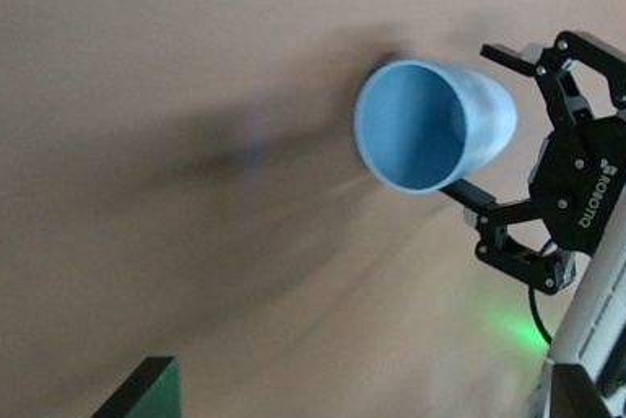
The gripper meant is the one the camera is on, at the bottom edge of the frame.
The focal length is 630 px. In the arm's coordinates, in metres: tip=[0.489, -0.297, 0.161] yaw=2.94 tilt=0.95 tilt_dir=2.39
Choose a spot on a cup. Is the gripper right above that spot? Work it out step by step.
Cup: at (430, 122)
Where the gripper would land: (68, 186)
Error right in the image: about 0.225 m
Error up in the image: about -0.055 m, ignoring height (the point only appears above the landing spot because of the viewpoint)
Image right, in the arm's axes = (cos(yaw), sin(yaw)) = (cos(2.94), sin(2.94)) = (-0.980, 0.200)
Image up, in the arm's axes = (-sin(yaw), cos(yaw)) = (-0.200, -0.980)
Move = error right * image right + error up * image up = 0.225 * (-0.980, 0.200) + (-0.055) * (-0.200, -0.980) = (-0.209, 0.099) m
New position = tip + move = (0.489, -0.297) + (-0.209, 0.099) = (0.280, -0.198) m
Distance to move = sqrt((-0.209)^2 + 0.099^2) = 0.231 m
Lined up (within 0.02 m)? 0.231 >= 0.02, so no
